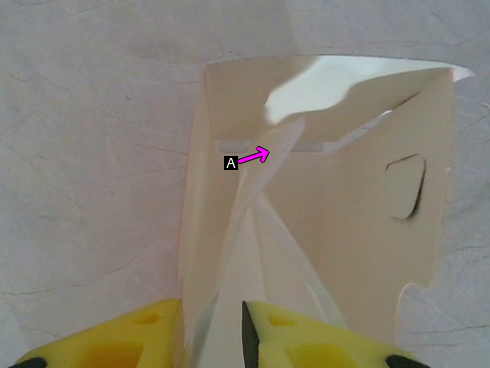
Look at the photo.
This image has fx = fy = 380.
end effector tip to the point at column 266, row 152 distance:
9.8 cm.
